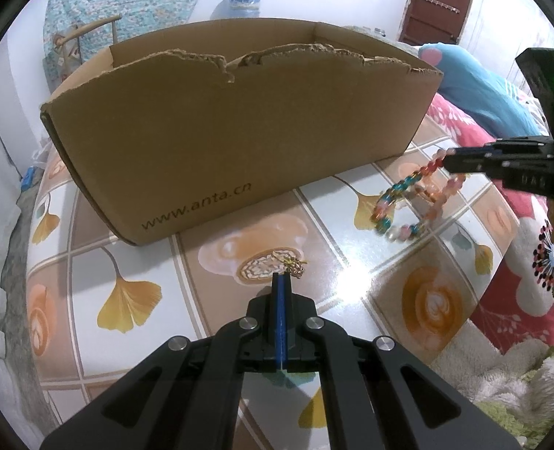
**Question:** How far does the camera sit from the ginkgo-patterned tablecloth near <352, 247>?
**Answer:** It's about 151 mm away.

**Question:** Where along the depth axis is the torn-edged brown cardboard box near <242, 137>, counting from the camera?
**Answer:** The camera is 109 mm from the torn-edged brown cardboard box near <242, 137>.

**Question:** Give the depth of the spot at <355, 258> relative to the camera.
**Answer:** It's roughly 146 mm from the lens.

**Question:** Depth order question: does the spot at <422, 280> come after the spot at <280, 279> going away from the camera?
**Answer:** yes

